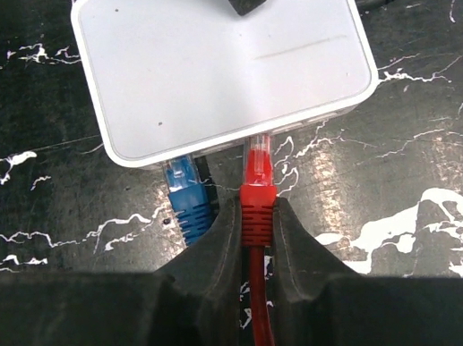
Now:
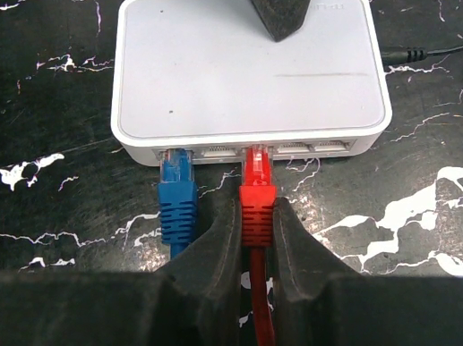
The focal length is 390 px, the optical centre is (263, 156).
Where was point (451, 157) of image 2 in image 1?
[439, 178]
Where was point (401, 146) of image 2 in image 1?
[387, 163]
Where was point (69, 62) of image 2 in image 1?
[41, 52]
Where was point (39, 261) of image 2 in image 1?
[13, 259]
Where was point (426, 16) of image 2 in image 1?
[434, 15]
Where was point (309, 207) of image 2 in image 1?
hidden
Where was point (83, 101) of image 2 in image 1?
[56, 96]
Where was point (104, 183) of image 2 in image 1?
[76, 185]
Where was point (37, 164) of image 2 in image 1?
[9, 161]
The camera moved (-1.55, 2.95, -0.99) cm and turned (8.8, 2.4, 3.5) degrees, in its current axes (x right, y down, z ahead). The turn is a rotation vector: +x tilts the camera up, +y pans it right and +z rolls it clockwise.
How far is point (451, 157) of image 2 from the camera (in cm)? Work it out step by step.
Same point in image 1: (439, 178)
Lens distortion: small
Without the rotation = (439, 178) rotated by (-8.8, -2.4, -3.5) degrees = (426, 228)
Shift in y = 228 - 157 = 71 px
Pixels from centre = 228 - 156 = 72 px
Depth = (focal length * move down - pixels from centre * move ahead) / shift = (390 * 2.95 - 72 * (-0.99)) / 71 = (1150.5 - (-71.28)) / 71 = 1221.78 / 71 = 17.2 cm
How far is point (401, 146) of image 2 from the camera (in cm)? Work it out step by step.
Same point in image 1: (387, 163)
Lens distortion: small
Without the rotation = (387, 163) rotated by (-8.8, -2.4, -3.5) degrees = (373, 216)
Shift in y = 216 - 146 = 70 px
Pixels from centre = 216 - 156 = 60 px
Depth = (focal length * move down - pixels from centre * move ahead) / shift = (390 * 2.95 - 60 * (-0.99)) / 70 = (1150.5 - (-59.4)) / 70 = 1209.9 / 70 = 17.3 cm
